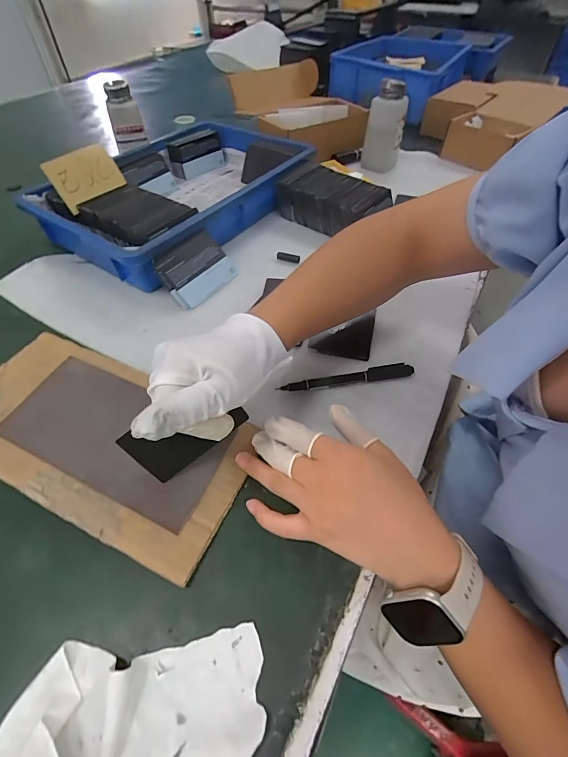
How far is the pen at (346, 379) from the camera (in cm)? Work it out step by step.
Opposite edges: (277, 388), (413, 370)
Physical span across the view: about 13.3 cm
Span in the image = sqrt((413 - 277)^2 + (388 - 370)^2) = 137 px
Focal length: about 360 px
Depth = focal length * physical span / span in the image = 360 * 13.3 / 137 = 34.9 cm
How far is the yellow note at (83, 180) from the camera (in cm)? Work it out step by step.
Opposite edges: (56, 191), (111, 157)
Physical span across the view: about 8.7 cm
Span in the image = sqrt((111 - 56)^2 + (191 - 157)^2) = 65 px
Depth = focal length * physical span / span in the image = 360 * 8.7 / 65 = 48.2 cm
